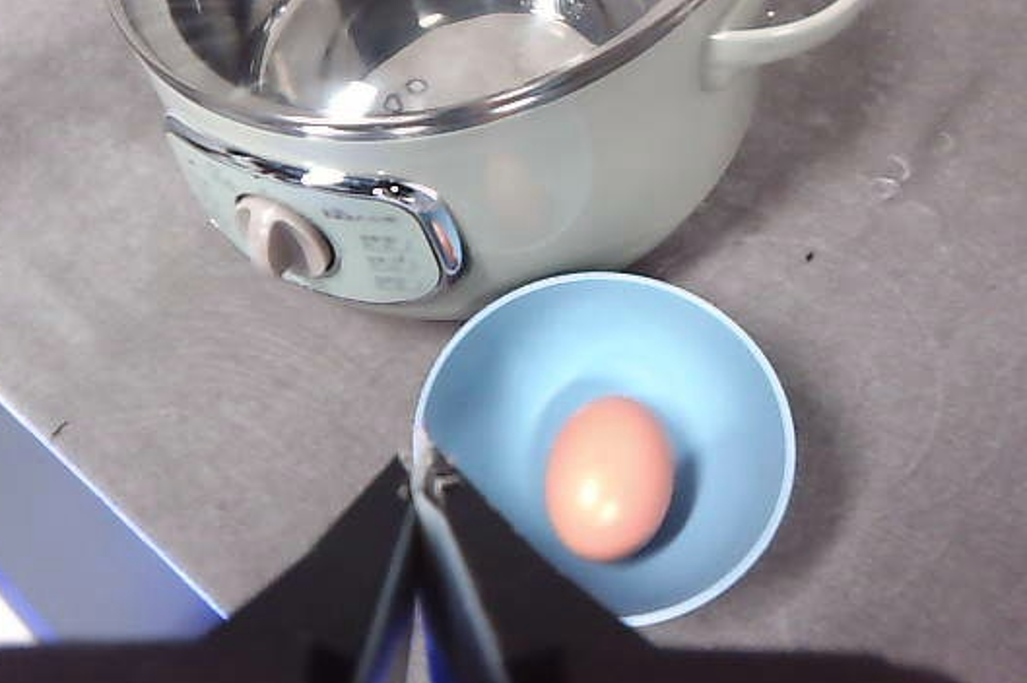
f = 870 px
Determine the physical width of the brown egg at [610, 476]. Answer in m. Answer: I'd estimate 0.043 m.
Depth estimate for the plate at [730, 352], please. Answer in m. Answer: 0.297 m or so.
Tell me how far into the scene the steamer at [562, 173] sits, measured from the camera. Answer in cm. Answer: I'd estimate 28.3 cm.
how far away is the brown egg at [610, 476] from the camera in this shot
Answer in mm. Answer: Depth: 293 mm.
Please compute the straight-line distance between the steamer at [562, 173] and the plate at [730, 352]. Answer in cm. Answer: Straight line: 8.4 cm.
